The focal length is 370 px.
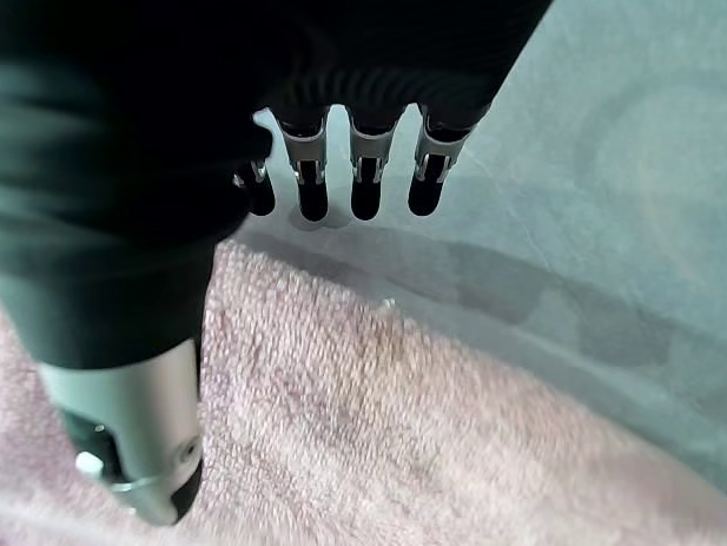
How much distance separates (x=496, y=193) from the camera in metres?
0.255

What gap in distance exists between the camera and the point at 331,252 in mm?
237

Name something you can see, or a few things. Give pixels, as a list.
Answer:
- cloth (401,461)

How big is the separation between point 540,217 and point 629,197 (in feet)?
0.193

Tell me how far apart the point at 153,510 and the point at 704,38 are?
354 mm

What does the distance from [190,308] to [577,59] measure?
26.9 centimetres

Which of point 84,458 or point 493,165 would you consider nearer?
point 84,458

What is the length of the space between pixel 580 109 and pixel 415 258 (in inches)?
5.36

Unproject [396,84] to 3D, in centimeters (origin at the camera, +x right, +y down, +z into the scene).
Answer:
(0.7, -4.0, 8.2)

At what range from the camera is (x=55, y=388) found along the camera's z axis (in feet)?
0.194

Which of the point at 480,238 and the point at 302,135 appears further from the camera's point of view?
the point at 480,238

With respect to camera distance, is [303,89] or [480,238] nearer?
[303,89]

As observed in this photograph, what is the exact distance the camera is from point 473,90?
0.087 metres

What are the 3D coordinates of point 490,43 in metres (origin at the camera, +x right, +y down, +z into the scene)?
(0.024, -0.043, 0.073)

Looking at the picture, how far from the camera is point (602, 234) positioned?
265 mm

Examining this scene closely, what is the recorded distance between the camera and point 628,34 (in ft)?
0.761

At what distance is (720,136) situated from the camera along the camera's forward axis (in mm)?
252

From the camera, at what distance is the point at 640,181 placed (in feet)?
0.845
